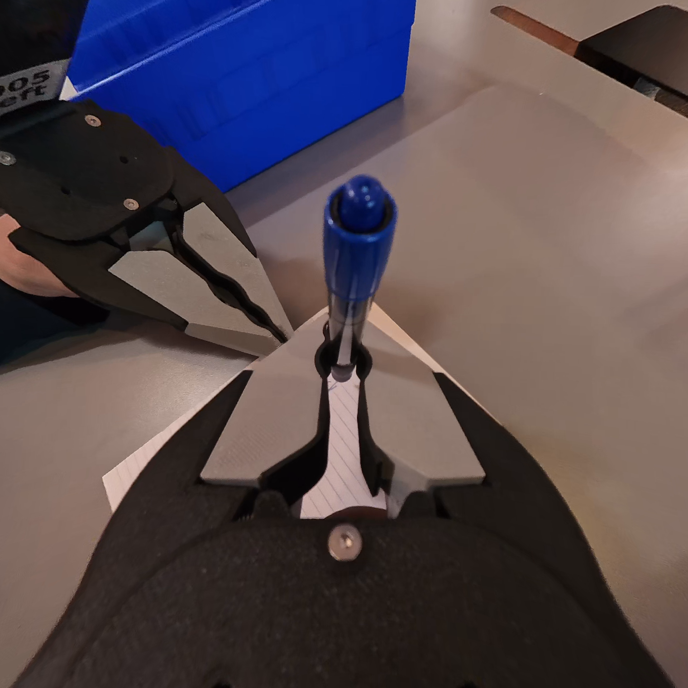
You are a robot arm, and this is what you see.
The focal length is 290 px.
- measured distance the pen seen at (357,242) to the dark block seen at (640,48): 429 millimetres.
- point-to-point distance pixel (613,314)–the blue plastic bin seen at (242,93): 298 millimetres.
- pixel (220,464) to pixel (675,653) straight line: 195 millimetres.
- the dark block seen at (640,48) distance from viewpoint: 264 millimetres.
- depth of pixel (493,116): 261 millimetres.
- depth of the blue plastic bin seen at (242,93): 219 millimetres.
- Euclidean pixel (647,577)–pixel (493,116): 336 millimetres.
